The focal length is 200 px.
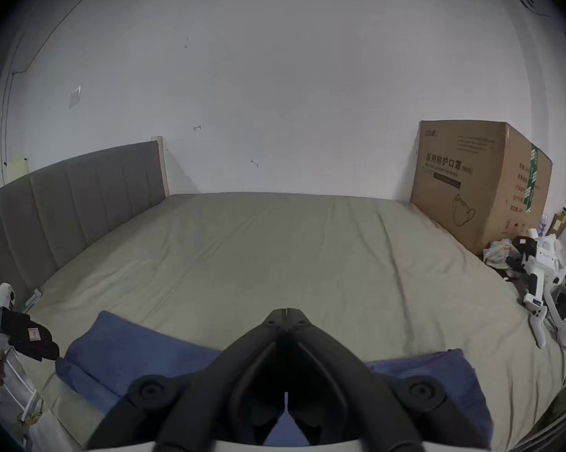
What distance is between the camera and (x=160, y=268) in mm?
433

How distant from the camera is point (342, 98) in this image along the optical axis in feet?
2.715

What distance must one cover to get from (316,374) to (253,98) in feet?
3.558

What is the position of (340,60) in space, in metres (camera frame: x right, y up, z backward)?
(0.287, 0.838, -0.733)

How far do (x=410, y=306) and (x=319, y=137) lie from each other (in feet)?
2.838

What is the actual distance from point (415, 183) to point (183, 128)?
4.494 ft

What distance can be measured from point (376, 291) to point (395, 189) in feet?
2.755

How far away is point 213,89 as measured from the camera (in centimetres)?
84.8

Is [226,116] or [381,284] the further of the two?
[226,116]

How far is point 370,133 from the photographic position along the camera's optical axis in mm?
887

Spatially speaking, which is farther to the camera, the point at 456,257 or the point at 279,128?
the point at 279,128

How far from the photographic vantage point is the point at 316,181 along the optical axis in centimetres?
102.5

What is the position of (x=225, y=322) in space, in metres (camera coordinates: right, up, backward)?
(-0.102, -0.169, -0.308)

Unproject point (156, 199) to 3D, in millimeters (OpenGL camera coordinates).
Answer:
(-721, 156, -968)

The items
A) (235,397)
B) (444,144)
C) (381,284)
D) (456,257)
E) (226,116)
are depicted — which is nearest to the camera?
(235,397)

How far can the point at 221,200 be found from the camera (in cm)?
93.4

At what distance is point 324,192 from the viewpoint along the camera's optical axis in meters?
1.045

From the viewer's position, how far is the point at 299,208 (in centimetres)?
82.5

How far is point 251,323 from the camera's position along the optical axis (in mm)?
310

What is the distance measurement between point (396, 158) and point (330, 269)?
84.6cm

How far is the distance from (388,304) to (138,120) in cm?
153.7

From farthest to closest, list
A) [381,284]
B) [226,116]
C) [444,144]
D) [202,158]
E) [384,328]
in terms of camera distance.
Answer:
[202,158] → [226,116] → [444,144] → [381,284] → [384,328]
